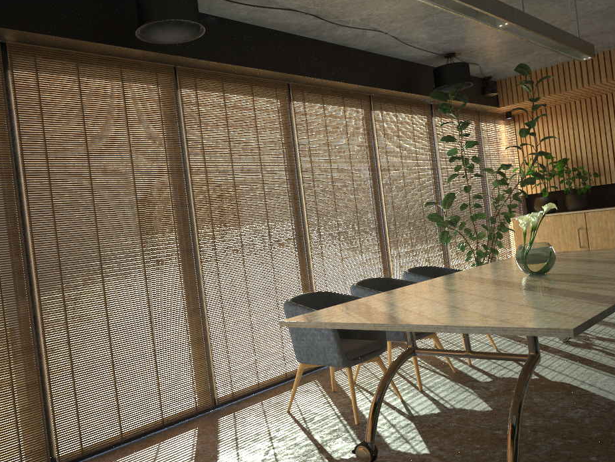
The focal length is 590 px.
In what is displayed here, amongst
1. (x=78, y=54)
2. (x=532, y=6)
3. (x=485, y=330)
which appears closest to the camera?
(x=485, y=330)

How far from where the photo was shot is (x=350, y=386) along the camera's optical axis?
4514 mm

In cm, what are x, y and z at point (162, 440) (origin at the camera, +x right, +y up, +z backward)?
(-113, -163, -455)

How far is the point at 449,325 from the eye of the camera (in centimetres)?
298

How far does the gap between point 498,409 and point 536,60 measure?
5823mm

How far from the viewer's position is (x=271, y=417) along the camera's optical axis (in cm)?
480

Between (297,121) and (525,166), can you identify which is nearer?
(297,121)

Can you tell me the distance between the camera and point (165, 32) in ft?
14.0

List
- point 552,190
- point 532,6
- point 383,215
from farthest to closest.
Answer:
point 552,190 > point 383,215 > point 532,6

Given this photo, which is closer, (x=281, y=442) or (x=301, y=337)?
(x=281, y=442)

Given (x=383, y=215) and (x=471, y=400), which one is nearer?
(x=471, y=400)

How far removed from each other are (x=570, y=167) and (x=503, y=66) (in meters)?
2.45

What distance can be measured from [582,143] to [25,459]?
30.2ft

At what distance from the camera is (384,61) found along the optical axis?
23.7 feet

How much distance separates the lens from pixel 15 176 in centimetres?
410

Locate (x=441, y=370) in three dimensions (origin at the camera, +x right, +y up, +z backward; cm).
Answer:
(128, -133, -566)

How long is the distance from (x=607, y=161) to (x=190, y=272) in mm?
7494

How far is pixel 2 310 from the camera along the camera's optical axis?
396 centimetres

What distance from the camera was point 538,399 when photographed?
14.8 feet

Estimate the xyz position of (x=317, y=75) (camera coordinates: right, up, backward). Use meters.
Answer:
(0.10, 1.65, -6.25)

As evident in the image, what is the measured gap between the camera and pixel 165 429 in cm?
480

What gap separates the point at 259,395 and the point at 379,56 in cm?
423

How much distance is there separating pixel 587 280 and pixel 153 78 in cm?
373
